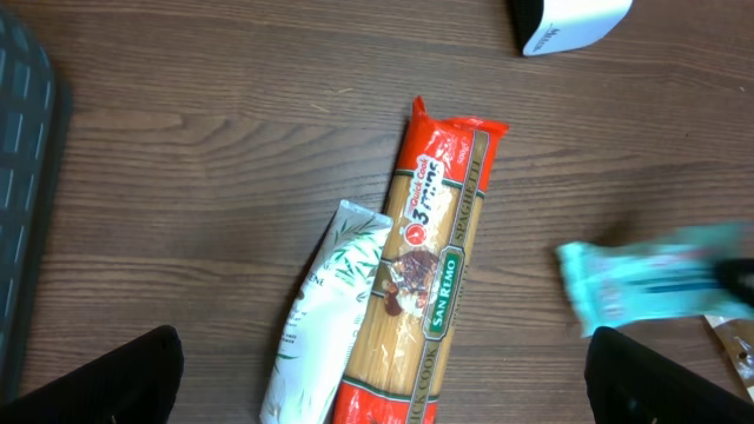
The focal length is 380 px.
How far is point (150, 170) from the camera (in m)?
0.32
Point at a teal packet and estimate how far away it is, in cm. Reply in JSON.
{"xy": [645, 280], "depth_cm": 31.8}
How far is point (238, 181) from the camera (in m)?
0.33
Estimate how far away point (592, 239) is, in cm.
38.0
